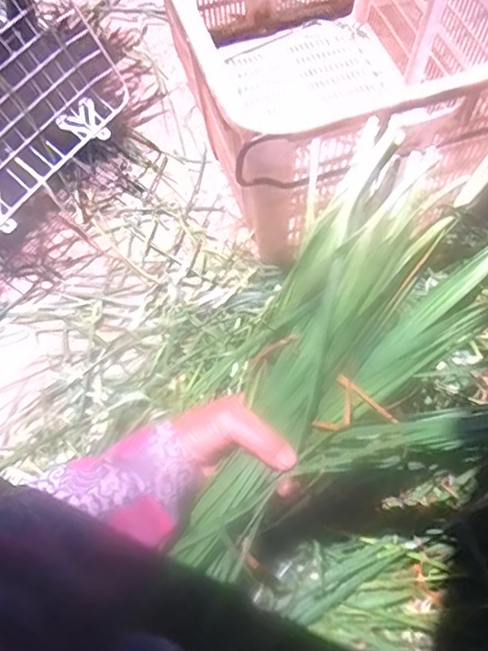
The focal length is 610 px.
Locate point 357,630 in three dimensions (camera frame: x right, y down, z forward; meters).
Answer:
(0.106, 0.284, 0.569)

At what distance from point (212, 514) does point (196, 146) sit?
0.855 meters

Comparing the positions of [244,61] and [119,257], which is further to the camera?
[244,61]

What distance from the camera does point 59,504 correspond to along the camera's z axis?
0.425m

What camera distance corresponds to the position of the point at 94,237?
1.076m

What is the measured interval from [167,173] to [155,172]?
0.081ft

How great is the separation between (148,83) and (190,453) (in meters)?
1.008

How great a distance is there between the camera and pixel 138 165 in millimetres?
1155

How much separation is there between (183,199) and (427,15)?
548 mm

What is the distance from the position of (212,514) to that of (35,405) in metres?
0.550

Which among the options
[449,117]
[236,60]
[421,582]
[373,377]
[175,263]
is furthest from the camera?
[236,60]

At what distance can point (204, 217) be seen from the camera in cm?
108.6

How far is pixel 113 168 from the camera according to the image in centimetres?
114.8

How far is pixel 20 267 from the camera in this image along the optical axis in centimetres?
105.2

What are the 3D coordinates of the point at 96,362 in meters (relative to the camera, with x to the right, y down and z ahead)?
(-0.229, 0.057, 0.951)

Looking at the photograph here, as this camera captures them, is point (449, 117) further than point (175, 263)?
No

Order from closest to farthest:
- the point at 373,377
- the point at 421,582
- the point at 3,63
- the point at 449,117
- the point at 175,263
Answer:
the point at 373,377 → the point at 421,582 → the point at 449,117 → the point at 3,63 → the point at 175,263

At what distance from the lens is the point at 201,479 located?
1.540 ft

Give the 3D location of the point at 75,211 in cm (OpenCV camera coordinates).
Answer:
(-30.3, -20.5, 109.5)

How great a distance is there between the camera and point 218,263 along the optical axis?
3.399 ft

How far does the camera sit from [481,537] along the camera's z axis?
602 mm

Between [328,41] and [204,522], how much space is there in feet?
3.779

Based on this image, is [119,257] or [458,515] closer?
[458,515]
